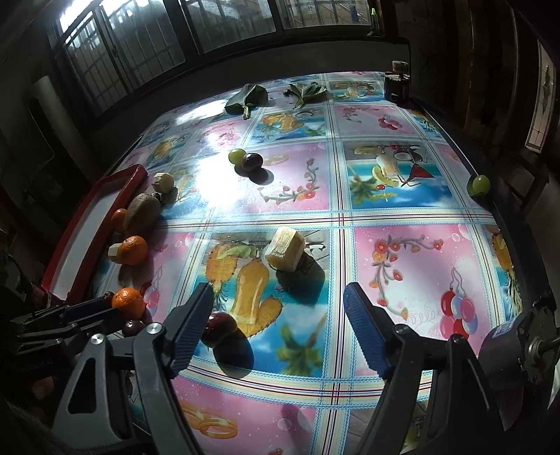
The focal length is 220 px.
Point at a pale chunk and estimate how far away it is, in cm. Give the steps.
Position in the image: (284, 251)
Endpoints: (276, 268), (294, 229)
Span in the image = sqrt((294 - 276)**2 + (268 - 229)**2) = 43 px
Physical span ~ 3.3 cm
Depth = focal length * physical span / span in the image = 220 * 3.3 / 43 = 16.9 cm
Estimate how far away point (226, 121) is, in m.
0.41
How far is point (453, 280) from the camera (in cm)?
12.7
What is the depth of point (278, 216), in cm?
21.3
